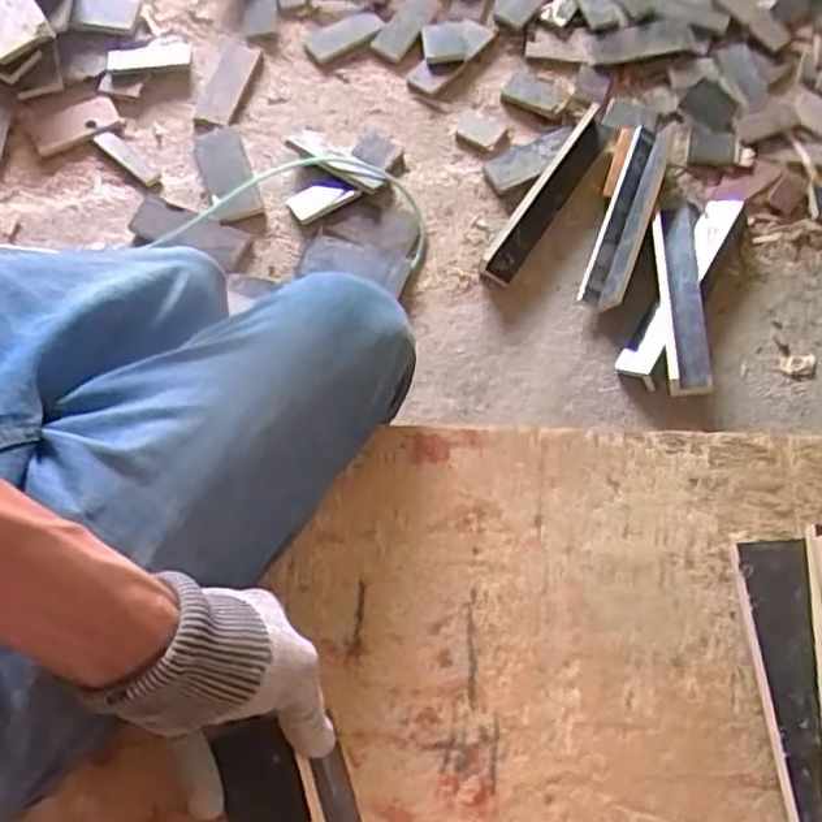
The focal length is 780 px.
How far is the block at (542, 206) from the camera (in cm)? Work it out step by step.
Edge pixels: (600, 108), (483, 276)
True size ~ 35.7 cm
Apparent size = sqrt((600 - 483)**2 + (276 - 108)**2) = 205 px
Distance = focal length * true size / apparent size = 780 * 35.7 / 205 = 135.8 cm
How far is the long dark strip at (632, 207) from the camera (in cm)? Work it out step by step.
Edge pixels: (661, 128), (599, 313)
True size ~ 33.7 cm
Apparent size = sqrt((661 - 599)**2 + (313 - 128)**2) = 195 px
Distance = focal length * true size / apparent size = 780 * 33.7 / 195 = 134.8 cm
